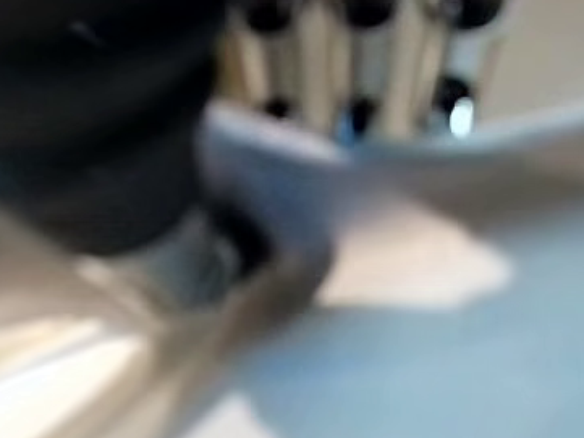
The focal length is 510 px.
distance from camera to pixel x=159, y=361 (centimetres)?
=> 11.5 centimetres.
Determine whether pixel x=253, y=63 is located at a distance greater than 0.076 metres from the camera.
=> Yes.
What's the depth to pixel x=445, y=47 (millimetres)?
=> 98 millimetres.
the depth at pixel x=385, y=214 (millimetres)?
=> 106 millimetres.
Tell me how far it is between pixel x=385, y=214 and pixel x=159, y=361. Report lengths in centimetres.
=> 5.9 centimetres.
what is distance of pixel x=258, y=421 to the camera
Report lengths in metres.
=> 0.093 metres.
